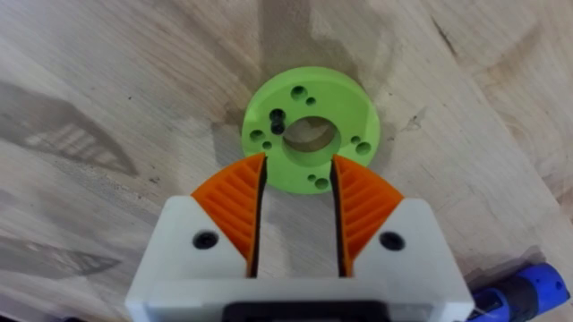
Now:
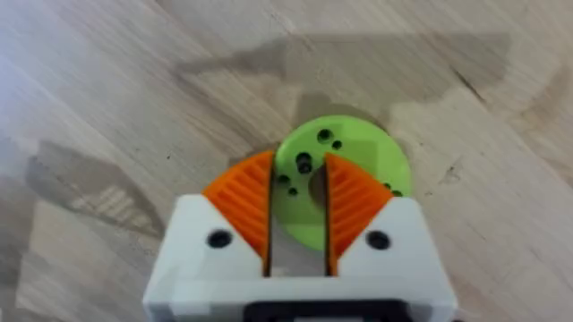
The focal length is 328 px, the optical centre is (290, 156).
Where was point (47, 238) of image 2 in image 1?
[6, 173]
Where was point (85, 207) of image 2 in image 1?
[42, 144]
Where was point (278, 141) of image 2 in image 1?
[249, 89]
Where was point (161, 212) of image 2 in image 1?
[127, 150]
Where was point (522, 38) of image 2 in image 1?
out of view
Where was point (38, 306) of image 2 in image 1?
[11, 232]
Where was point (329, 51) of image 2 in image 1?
out of view
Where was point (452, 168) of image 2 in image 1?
[415, 117]
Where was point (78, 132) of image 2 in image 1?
[18, 67]
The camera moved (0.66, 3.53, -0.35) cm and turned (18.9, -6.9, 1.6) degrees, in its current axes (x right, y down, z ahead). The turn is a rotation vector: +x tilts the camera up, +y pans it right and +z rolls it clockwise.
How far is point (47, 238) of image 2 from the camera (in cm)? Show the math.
Same point in image 1: (6, 173)
Lens distortion: small
With the camera's turn undone = (6, 173) rotated by (-18.9, 6.9, -1.6) degrees = (53, 288)
Disparity in y = 288 - 238 = 50 px
Pixels from centre = 288 - 156 = 132 px
Depth = (focal length * move down - pixels from centre * move ahead) / disparity = (328 * 3.53 - 132 * (-0.35)) / 50 = (1157.84 - (-46.2)) / 50 = 1204.04 / 50 = 24.1 cm
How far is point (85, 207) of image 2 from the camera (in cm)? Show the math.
Same point in image 1: (42, 144)
Lens distortion: small
With the camera's turn undone = (42, 144) rotated by (-18.9, 6.9, -1.6) degrees = (91, 258)
Disparity in y = 258 - 207 = 51 px
Pixels from centre = 258 - 156 = 102 px
Depth = (focal length * move down - pixels from centre * move ahead) / disparity = (328 * 3.53 - 102 * (-0.35)) / 51 = (1157.84 - (-35.7)) / 51 = 1193.54 / 51 = 23.4 cm
